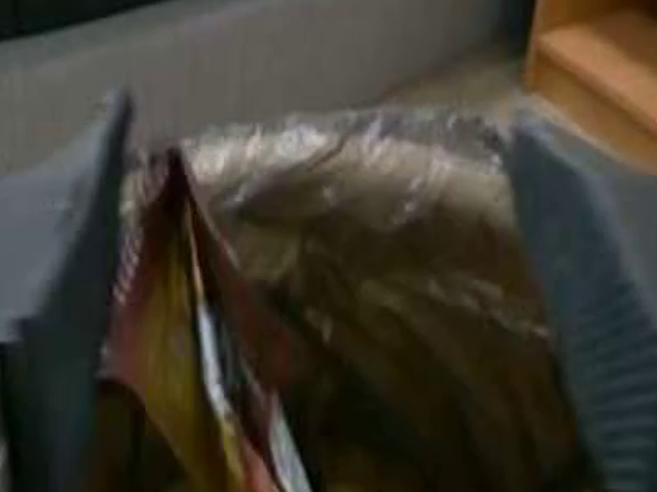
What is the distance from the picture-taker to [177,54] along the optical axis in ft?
2.716

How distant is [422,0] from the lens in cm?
105.3

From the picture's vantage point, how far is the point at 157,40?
807 millimetres

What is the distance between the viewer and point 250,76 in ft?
2.972

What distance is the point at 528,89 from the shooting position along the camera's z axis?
1.143 metres

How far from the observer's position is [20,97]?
2.459 ft

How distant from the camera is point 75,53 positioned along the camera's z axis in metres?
0.764

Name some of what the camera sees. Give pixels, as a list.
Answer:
- shiny snack wrapper (223,415)

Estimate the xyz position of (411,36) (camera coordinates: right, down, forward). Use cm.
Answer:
(10.8, -21.2, 106.9)

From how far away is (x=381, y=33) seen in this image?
3.371ft

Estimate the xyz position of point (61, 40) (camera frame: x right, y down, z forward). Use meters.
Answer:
(-0.263, -0.151, 0.752)
